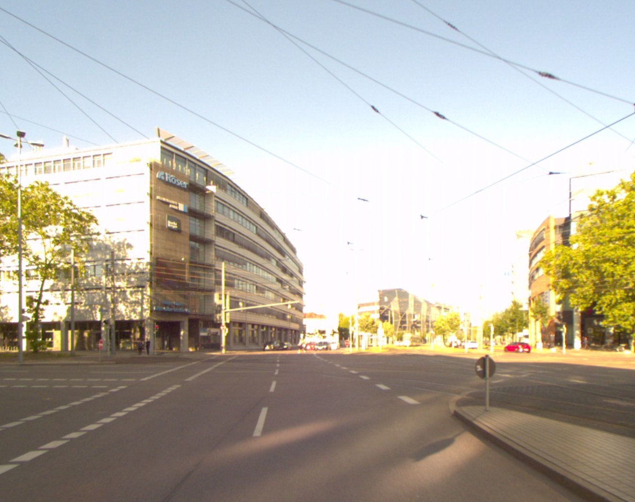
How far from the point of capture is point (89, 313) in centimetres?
5237

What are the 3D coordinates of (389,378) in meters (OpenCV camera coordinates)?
(2.88, 5.09, 17.02)

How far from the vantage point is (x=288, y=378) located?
17.1m

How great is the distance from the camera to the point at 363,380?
53.2 ft

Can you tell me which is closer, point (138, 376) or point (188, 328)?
point (138, 376)

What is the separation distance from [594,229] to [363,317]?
3332cm

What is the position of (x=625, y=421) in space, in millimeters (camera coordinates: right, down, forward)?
(5907, 3239, 7990)

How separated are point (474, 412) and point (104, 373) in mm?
17631

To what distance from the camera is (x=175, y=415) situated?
9.32 metres

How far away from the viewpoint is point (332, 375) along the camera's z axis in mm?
17850

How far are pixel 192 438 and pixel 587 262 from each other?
57.2 metres

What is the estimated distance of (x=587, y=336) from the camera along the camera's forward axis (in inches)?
2874

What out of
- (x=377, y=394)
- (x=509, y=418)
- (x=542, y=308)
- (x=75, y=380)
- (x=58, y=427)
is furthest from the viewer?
(x=542, y=308)

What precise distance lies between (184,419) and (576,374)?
17374mm

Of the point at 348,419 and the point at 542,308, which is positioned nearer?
the point at 348,419

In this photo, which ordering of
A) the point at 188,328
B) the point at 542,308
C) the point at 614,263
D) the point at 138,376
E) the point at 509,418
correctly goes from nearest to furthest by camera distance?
the point at 509,418 < the point at 138,376 < the point at 614,263 < the point at 188,328 < the point at 542,308

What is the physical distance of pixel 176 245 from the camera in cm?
5334

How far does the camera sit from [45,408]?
10.7 meters

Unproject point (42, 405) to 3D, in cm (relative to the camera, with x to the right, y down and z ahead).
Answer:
(-739, 410, 1120)

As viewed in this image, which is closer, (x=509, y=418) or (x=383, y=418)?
(x=509, y=418)

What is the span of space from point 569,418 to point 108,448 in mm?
8451

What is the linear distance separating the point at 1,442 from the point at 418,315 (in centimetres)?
7017

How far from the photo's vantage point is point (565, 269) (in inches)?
2257
